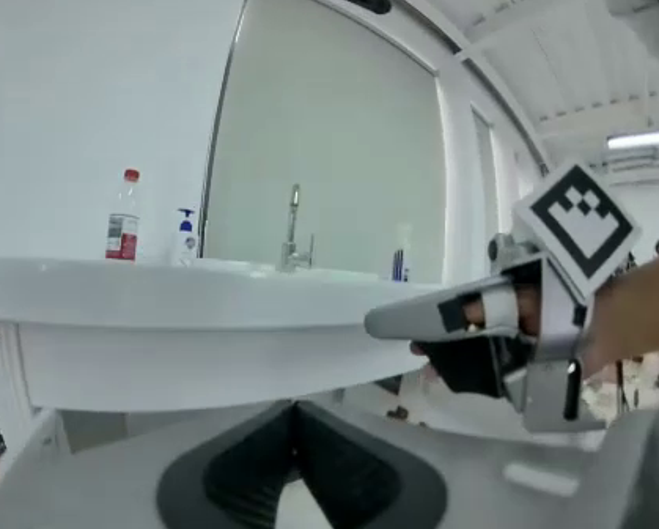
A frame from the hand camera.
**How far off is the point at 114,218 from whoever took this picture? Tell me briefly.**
Looking through the camera, the point at 114,218 is about 34.4 centimeters away.

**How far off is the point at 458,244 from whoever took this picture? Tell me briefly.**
Looking through the camera, the point at 458,244 is about 153.9 centimeters away.

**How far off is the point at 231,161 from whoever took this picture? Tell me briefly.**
Looking through the camera, the point at 231,161 is about 78.3 centimeters away.

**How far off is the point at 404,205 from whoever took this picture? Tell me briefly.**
Looking through the camera, the point at 404,205 is about 129.7 centimeters away.

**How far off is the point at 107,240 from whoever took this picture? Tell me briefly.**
Looking through the camera, the point at 107,240 is about 34.0 centimeters away.

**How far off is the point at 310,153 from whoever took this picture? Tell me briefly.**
Looking through the camera, the point at 310,153 is about 95.5 centimeters away.

